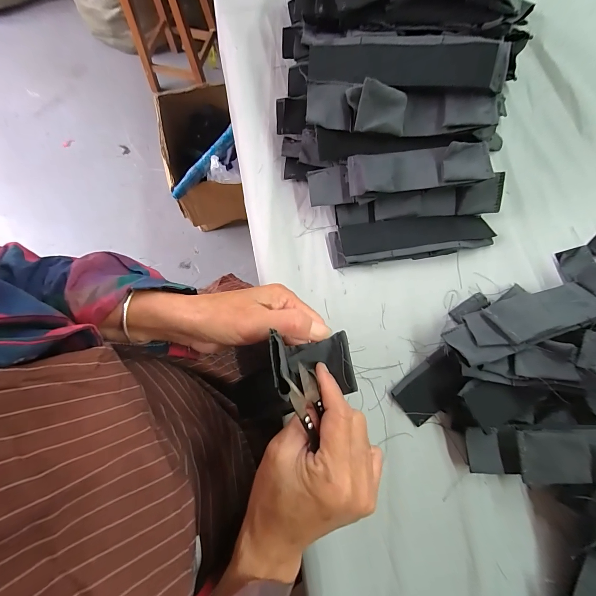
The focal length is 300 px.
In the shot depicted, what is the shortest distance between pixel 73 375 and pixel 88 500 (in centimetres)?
7.0

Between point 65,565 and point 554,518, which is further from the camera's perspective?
point 554,518

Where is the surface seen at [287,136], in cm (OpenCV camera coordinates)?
(-1.3, -21.7, 40.0)

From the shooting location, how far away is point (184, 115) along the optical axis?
1.110 metres

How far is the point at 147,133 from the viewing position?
1.237 meters

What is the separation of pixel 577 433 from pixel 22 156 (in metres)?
2.131

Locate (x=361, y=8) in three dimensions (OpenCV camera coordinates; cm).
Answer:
(6.6, -30.2, 31.1)

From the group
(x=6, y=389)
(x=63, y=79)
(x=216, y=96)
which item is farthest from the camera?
(x=63, y=79)

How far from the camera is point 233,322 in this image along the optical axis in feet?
0.695

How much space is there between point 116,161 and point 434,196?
4.744ft

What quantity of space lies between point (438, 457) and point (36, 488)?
0.322m

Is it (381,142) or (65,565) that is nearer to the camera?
(65,565)

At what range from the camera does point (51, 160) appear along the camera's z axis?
4.644ft

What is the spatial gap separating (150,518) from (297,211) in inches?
12.80

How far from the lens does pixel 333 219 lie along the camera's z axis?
1.230 ft

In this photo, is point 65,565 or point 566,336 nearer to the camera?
point 65,565

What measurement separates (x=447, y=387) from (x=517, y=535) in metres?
0.148

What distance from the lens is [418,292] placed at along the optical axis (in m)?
0.355

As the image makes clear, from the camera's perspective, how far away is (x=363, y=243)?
1.153 feet

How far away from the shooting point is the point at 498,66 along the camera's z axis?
0.297 m

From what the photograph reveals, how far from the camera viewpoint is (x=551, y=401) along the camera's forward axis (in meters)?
0.304

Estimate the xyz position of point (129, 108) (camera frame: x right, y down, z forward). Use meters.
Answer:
(-0.714, -0.803, 1.266)

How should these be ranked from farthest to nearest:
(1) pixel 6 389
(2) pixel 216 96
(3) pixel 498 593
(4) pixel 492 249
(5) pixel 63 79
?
(5) pixel 63 79 → (2) pixel 216 96 → (4) pixel 492 249 → (3) pixel 498 593 → (1) pixel 6 389
